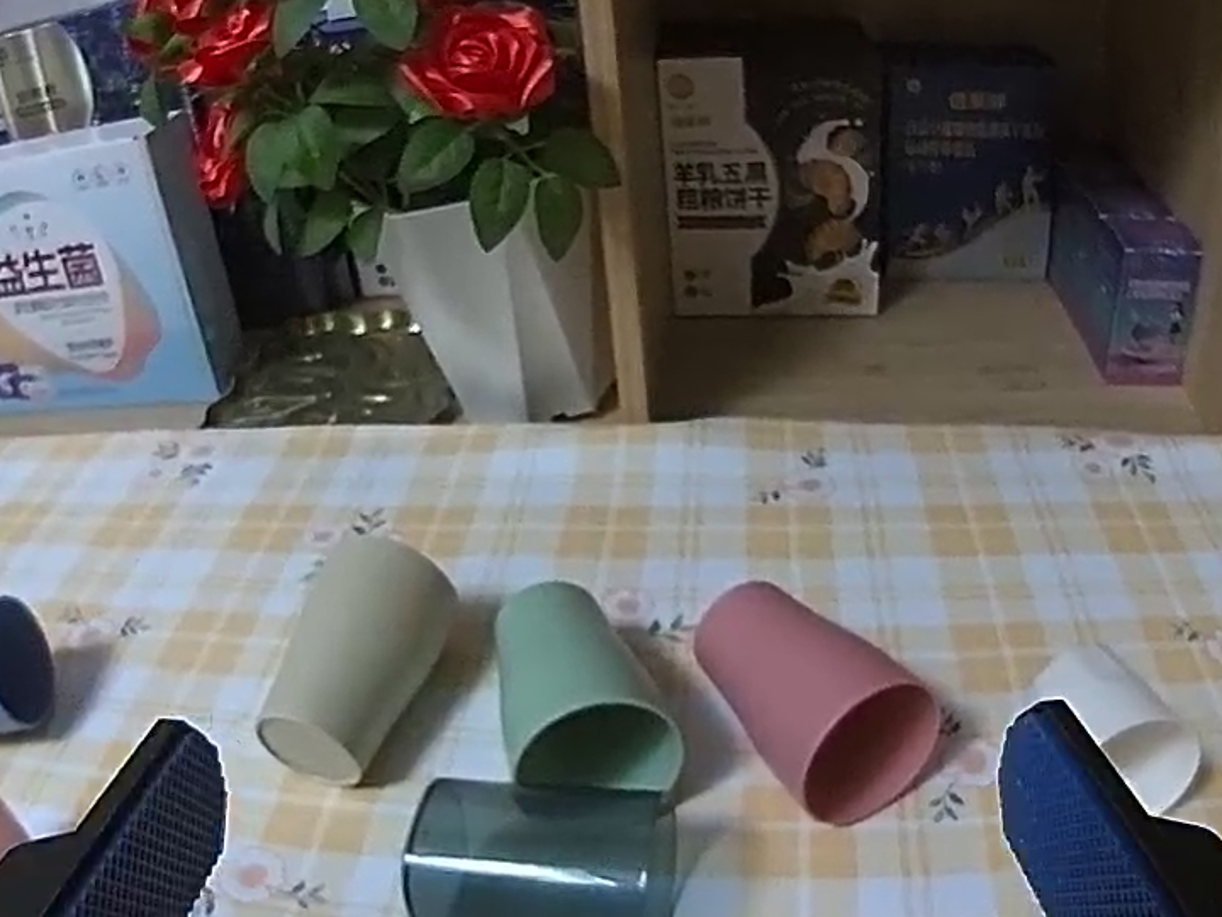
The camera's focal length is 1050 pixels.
**Question:** Within the frame, could more equal-width items be lined up side by side to the left of the pink cup near (832, 710) than to its right?
**Answer:** yes

**Question:** If depth is the z coordinate along the optical axis, pointing away from the lens, is the depth of the white vase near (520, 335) lower than that of the pink cup near (832, 710)?
**Answer:** no

**Question:** If the pink cup near (832, 710) and the white vase were towed in a line straight toward the camera, would the pink cup near (832, 710) be in front?
**Answer:** yes

**Question:** After a 180-degree roll of the camera about its lens axis, is the white cup near (1132, 725) pictured to the right or left of the pink cup near (832, 710)?
**Answer:** left

**Question:** In a swap of the white cup near (1132, 725) and the white vase, is the white vase's trip across the image toward the left or right?
**Answer:** right

